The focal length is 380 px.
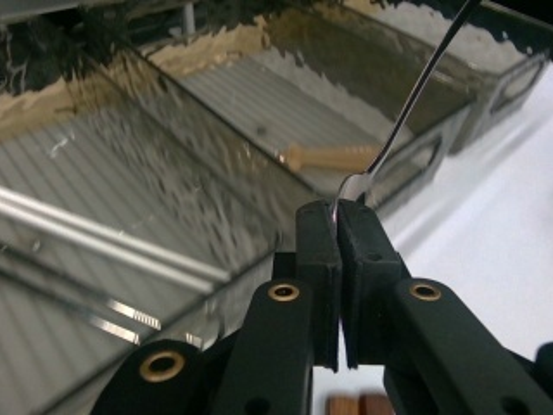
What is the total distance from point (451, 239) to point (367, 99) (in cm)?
13.6

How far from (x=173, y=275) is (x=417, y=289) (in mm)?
175

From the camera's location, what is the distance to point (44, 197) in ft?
0.843

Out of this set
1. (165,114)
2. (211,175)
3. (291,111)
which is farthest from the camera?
(291,111)

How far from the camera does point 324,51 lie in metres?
0.325

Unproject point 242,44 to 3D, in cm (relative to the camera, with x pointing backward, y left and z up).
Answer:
(-39.5, 3.5, 17.1)

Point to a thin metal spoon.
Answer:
(413, 95)

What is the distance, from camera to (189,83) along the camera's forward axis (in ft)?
1.182

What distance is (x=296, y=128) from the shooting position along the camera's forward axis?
1.071 feet

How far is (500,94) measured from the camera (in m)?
0.297

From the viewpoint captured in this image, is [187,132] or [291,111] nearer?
[187,132]

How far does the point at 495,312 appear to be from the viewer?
0.730 feet

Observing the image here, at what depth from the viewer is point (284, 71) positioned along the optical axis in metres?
0.376

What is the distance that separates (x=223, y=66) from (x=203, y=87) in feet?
0.143

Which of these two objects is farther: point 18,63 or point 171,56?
point 171,56

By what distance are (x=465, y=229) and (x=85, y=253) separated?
254 mm

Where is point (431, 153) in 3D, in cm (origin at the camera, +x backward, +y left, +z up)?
(-24.9, -10.5, 3.7)

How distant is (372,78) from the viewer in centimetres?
30.0
